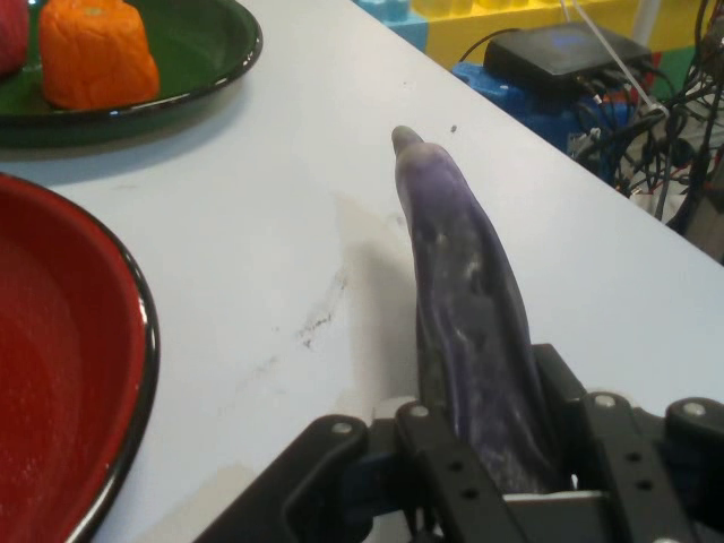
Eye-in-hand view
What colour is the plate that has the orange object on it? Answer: Dark green
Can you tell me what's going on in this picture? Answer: A black robotic gripper holds a purple eggplant over a white table, with a red dish and a green dish holding an orange object off to the left.
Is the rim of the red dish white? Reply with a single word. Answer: No
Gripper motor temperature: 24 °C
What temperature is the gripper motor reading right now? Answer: The gripper motor is reading 24 °C.
Ranking the surface at (442,348) and the surface at (312,126) by distance from the camera, which comes out farther? Answer: The surface at (312,126) is further.
